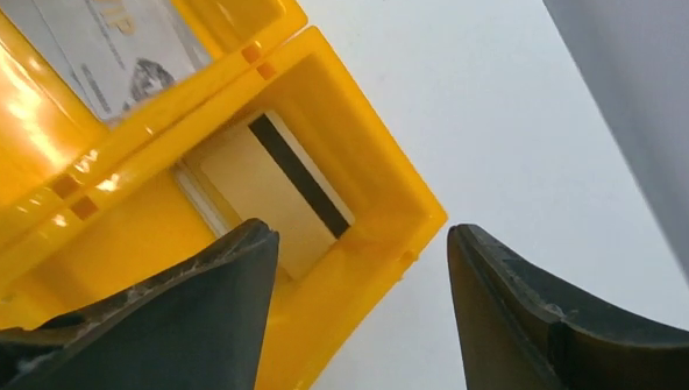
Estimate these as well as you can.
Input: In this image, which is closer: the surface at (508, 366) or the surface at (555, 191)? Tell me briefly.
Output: the surface at (508, 366)
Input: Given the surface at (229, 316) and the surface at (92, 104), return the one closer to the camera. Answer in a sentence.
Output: The surface at (229, 316) is closest.
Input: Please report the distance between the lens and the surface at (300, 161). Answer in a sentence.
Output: The surface at (300, 161) sits about 11.5 inches away.
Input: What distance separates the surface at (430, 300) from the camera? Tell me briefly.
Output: About 13.8 inches from the camera.
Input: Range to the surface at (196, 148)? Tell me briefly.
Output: Looks like 10.5 inches.
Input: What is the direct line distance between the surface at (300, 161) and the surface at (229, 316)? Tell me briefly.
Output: 7.6 inches
